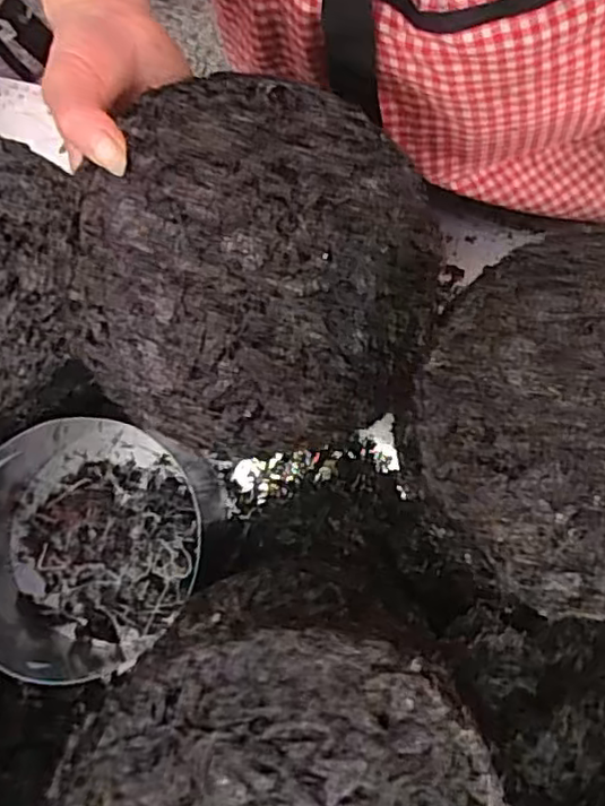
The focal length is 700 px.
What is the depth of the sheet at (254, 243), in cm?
37.0
